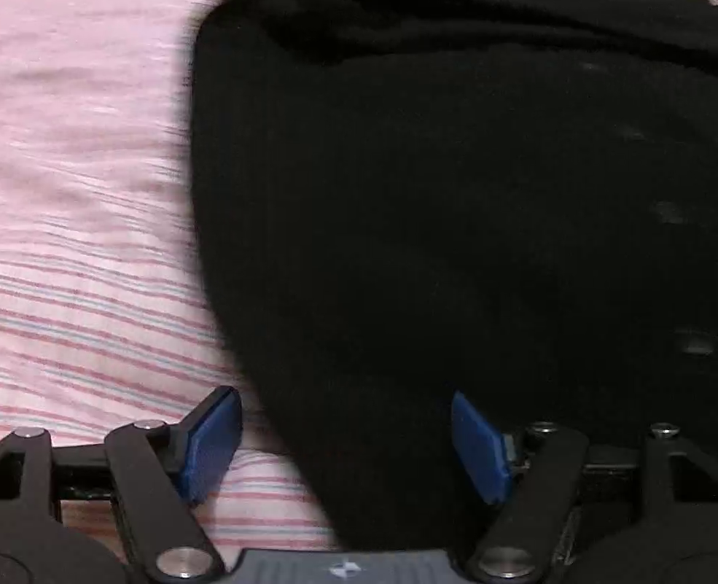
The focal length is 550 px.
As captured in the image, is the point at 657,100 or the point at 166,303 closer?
the point at 166,303

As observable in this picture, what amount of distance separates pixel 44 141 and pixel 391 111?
0.545ft

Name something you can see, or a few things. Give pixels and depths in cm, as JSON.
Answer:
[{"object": "black buttoned cardigan", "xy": [531, 193], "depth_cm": 21.4}]

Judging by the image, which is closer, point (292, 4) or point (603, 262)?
point (603, 262)

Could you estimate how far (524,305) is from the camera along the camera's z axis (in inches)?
7.16

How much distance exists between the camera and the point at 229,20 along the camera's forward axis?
27.8 centimetres

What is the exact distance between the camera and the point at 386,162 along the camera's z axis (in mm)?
220

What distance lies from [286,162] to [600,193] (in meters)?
0.134

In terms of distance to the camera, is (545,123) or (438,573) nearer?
(438,573)

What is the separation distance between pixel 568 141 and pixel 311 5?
0.164m

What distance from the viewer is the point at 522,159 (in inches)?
8.92

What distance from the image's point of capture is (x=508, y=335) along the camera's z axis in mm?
174

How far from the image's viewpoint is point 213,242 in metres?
0.189

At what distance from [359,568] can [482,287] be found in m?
0.135

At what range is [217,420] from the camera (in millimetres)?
122

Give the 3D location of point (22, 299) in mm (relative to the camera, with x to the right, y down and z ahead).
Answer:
(-116, 3, 162)

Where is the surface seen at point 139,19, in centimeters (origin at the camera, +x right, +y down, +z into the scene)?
(-13.4, -16.7, 28.5)

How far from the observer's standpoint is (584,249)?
197 millimetres
